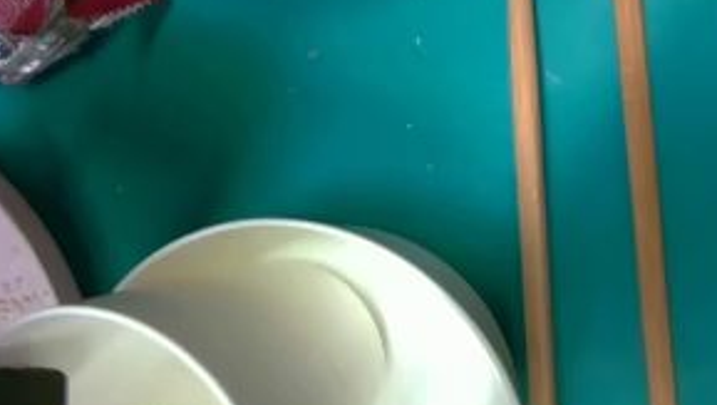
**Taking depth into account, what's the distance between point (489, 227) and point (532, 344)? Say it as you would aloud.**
three centimetres

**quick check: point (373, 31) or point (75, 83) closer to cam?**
point (373, 31)

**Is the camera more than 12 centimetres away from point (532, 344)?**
yes

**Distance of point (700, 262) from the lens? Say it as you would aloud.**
twenty-one centimetres

